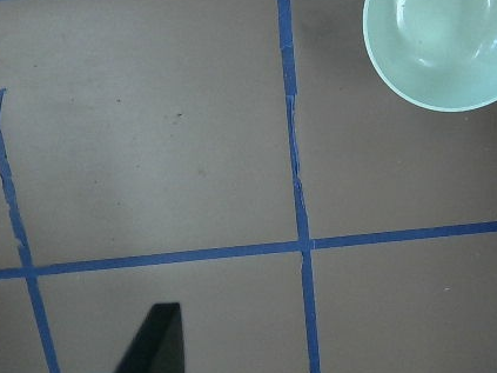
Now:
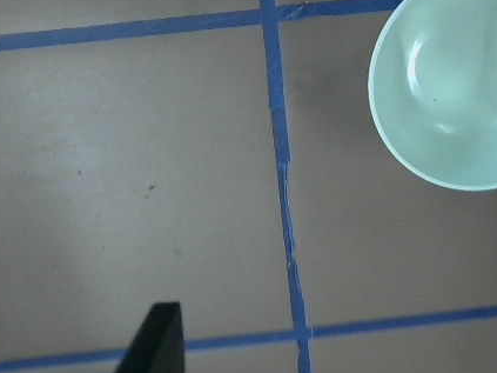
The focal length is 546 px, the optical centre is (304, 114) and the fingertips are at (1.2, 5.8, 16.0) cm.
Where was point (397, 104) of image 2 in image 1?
[388, 43]
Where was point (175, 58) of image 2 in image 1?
[201, 3]
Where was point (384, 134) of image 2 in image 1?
[377, 65]
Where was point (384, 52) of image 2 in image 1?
out of view
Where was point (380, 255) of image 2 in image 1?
[373, 177]
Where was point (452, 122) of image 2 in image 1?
[434, 59]
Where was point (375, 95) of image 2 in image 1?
[369, 35]
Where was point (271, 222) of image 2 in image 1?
[281, 147]
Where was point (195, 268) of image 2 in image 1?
[215, 186]
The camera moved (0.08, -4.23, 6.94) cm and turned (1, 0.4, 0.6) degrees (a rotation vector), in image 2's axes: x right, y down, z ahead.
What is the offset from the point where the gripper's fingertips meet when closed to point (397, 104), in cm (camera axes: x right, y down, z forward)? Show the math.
Match in image 1: (388, 43)
Lens distortion: small
Without the rotation = (388, 43) rotated by (-1, -0.4, -0.6) degrees = (383, 52)
Shift in y = 52 - 104 = -52 px
Pixels from centre = 52 - 114 = -62 px
Depth = (focal length * move down - pixels from centre * move ahead) / shift = (546 * (-4.23) - (-62) * 6.94) / (-52) = (-2309.58 - (-430.28)) / (-52) = -1879.3 / (-52) = 36.1 cm
Right of the camera = (x - centre x) * depth / focal length = (397 - 304) * 36.1 / 546 = 6.1 cm
Down from the camera = (y - centre y) * depth / focal length = (104 - 114) * 36.1 / 546 = -0.7 cm
Offset = (right, down, depth) - fingertips = (6.1, -0.7, 36.1) - (1.2, 5.8, 16.0) = (4.9, -6.5, 20.1) cm
Would closing now pinch that exact spot? no
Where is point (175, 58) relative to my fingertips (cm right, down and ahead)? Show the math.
Match in image 1: (201, 3)
Lens distortion: small
Without the rotation = (201, 3) rotated by (-1, -0.4, -0.6) degrees = (196, 14)
Shift in y = 14 - 58 = -44 px
Pixels from centre = 14 - 114 = -100 px
Depth = (focal length * move down - pixels from centre * move ahead) / shift = (546 * (-4.23) - (-100) * 6.94) / (-44) = (-2309.58 - (-694)) / (-44) = -1615.58 / (-44) = 36.7 cm
Right of the camera = (x - centre x) * depth / focal length = (175 - 304) * 36.7 / 546 = -8.7 cm
Down from the camera = (y - centre y) * depth / focal length = (58 - 114) * 36.7 / 546 = -3.8 cm
Offset = (right, down, depth) - fingertips = (-8.7, -3.8, 36.7) - (1.2, 5.8, 16.0) = (-9.9, -9.6, 20.7) cm
Would closing now pinch that exact spot? no
